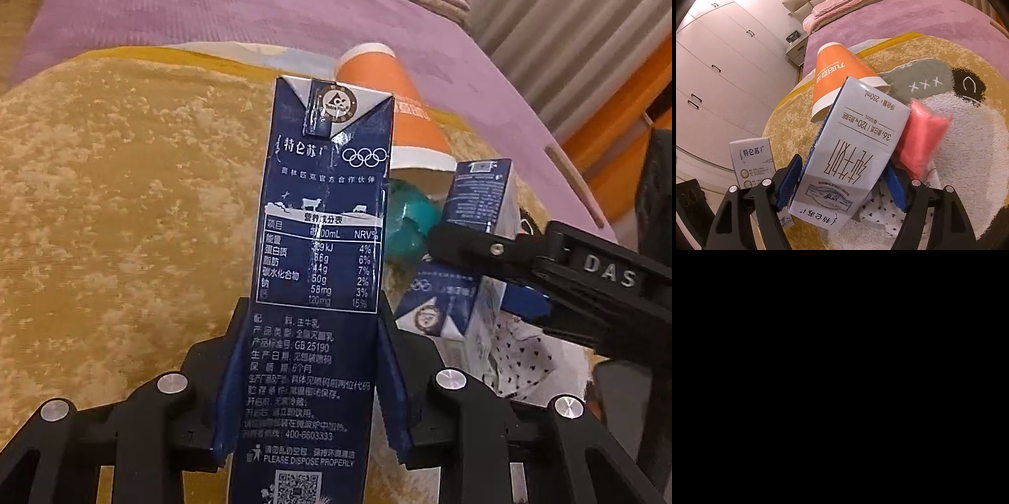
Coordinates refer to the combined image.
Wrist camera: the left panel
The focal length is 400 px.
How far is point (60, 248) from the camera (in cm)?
14.9
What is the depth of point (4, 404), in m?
0.103
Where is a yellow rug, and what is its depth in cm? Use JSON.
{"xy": [56, 233], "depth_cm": 15.1}
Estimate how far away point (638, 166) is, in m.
1.453
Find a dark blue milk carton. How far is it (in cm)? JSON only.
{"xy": [321, 272], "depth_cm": 10.0}
